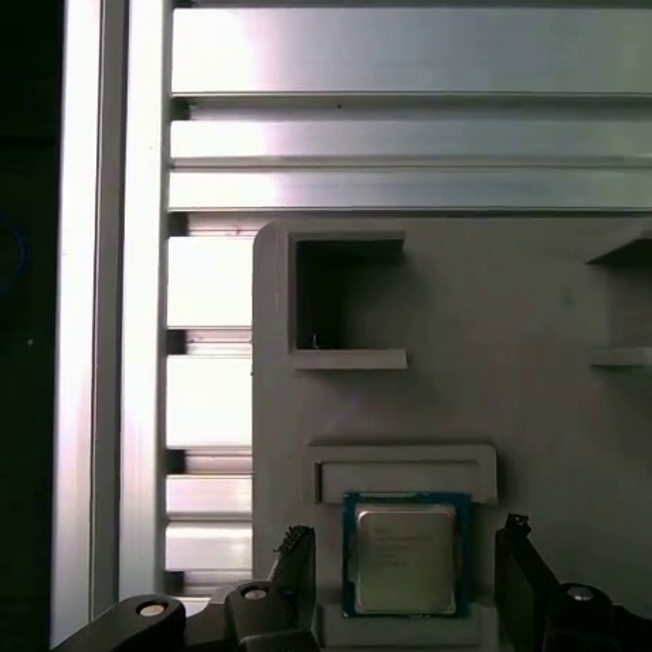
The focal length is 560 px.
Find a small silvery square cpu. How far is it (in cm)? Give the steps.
Pixel: (404, 539)
Opposite edges: (343, 554), (467, 554)
Span in the image = 467 - 343 = 124 px
True span: about 3.7 cm
Depth = focal length * true span / span in the image = 560 * 3.7 / 124 = 16.7 cm
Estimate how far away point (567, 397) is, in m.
0.181
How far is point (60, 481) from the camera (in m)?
0.186
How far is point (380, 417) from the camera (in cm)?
18.1
